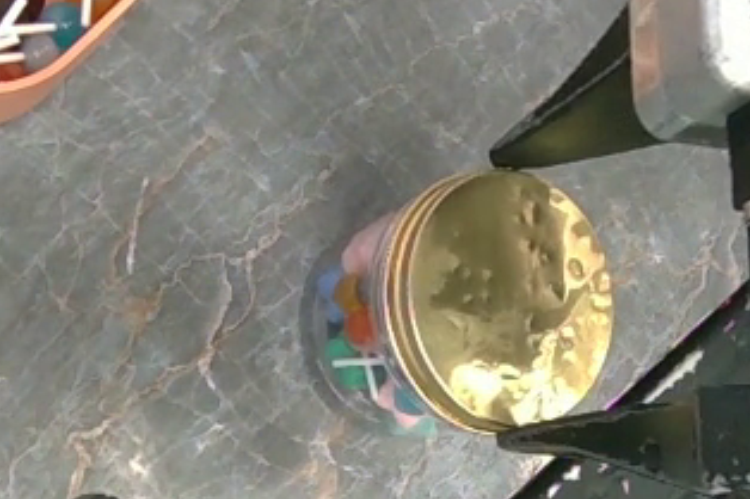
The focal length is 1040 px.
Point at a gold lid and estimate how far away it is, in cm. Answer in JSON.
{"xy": [495, 282], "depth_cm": 32.0}
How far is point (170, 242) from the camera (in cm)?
34.2
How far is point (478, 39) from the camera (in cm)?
42.0
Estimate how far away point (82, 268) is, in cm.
32.6
